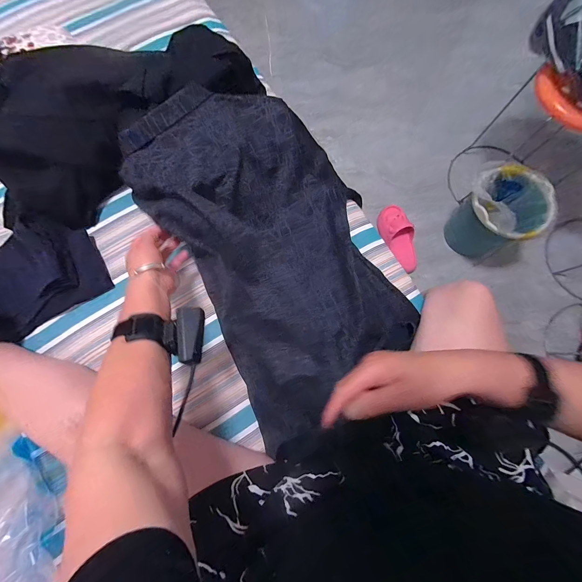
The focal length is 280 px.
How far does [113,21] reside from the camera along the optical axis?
2.371 feet

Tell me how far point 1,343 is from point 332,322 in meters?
0.584

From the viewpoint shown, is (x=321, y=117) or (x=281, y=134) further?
(x=321, y=117)

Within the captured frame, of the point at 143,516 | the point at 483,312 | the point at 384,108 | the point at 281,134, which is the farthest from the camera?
the point at 384,108

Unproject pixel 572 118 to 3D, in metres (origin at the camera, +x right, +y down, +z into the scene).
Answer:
(0.793, -0.486, 0.793)

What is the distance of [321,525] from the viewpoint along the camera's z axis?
33.5 cm

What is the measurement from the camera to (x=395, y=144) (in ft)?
4.011

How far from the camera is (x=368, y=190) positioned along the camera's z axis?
122.1 centimetres

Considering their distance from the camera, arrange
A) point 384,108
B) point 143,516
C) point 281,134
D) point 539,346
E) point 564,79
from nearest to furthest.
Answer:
1. point 143,516
2. point 281,134
3. point 564,79
4. point 539,346
5. point 384,108

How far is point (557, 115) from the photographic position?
2.662 feet

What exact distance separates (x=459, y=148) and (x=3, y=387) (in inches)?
63.54

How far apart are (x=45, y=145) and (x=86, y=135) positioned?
0.226 feet

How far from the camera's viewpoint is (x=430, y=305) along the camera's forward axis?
1.713 ft

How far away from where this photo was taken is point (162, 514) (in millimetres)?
209

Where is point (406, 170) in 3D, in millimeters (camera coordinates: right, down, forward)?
(499, -521, 1221)

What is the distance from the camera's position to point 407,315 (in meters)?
0.525

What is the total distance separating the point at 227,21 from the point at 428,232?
5.079 ft

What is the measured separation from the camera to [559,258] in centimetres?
109.4

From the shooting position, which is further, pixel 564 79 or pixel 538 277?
pixel 538 277

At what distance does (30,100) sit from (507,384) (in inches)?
30.74

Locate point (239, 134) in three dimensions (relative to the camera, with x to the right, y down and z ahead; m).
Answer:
(-0.096, -0.290, 0.522)

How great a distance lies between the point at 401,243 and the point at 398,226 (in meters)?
0.065

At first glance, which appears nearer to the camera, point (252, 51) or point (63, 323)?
point (63, 323)
